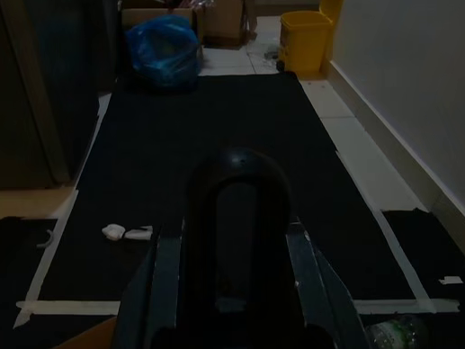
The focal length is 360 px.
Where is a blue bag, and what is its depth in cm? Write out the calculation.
Position in the image: (172, 67)
Opposite edges: (132, 60), (199, 46)
Apparent size = sqrt((199 - 132)**2 + (60 - 46)**2) = 68 px
Real size ~ 30.4 cm
Distance from the camera = focal length * real size / apparent size = 360 * 30.4 / 68 = 160.9 cm
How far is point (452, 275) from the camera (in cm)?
84.8
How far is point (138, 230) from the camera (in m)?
0.976
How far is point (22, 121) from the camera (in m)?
0.984
